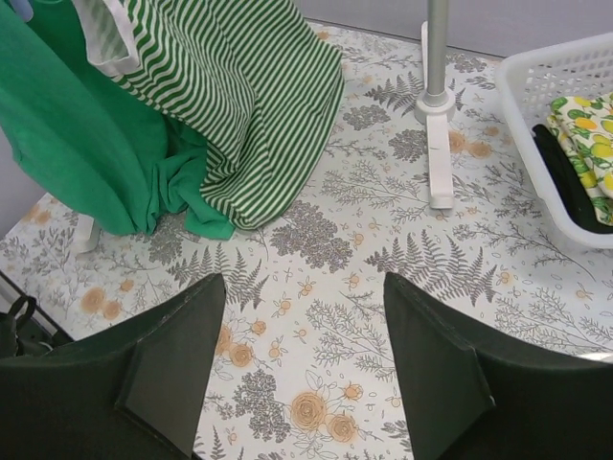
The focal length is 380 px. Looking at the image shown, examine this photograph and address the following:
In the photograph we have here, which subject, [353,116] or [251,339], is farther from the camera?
[353,116]

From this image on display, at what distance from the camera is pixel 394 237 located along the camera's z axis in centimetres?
49.7

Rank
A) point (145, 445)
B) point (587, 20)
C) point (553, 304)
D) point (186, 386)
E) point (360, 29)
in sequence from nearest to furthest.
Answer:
point (145, 445) < point (186, 386) < point (553, 304) < point (587, 20) < point (360, 29)

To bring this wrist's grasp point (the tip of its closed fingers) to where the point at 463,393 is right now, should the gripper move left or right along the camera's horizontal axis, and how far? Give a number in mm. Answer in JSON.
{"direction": "right", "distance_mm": 33}

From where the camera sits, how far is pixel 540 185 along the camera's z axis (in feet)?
1.230

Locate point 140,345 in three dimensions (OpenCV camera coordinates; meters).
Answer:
(-0.035, 0.023, 0.078)

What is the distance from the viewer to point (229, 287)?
0.515 meters

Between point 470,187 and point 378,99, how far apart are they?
8.60 inches

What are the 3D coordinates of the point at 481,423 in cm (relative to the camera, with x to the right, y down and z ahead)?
(3.2, 3.4, 6.7)

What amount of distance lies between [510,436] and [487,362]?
0.012 metres

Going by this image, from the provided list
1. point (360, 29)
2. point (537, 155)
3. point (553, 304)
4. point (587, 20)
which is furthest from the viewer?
point (360, 29)

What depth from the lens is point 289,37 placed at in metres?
0.557

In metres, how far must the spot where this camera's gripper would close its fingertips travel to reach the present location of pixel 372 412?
0.320

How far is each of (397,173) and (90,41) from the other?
39.4 cm

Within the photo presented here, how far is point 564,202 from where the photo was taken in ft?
1.437

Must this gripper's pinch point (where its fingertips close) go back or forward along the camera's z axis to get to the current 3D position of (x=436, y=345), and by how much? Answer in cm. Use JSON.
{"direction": "back", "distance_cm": 5.9}

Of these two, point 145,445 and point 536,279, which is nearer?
point 145,445

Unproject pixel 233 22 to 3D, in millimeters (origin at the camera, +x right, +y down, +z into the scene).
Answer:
(-96, -275, 485)

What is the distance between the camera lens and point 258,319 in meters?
0.485

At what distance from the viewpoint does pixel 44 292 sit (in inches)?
22.82

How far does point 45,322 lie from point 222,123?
16.01 inches

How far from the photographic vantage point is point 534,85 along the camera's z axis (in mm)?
472

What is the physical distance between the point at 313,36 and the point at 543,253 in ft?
1.485

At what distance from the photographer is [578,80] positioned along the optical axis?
47.0 centimetres

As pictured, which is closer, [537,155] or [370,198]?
[537,155]

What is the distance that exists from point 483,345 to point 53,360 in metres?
0.082

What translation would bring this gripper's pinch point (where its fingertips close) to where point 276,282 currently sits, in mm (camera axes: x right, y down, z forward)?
(-39, 45, 354)
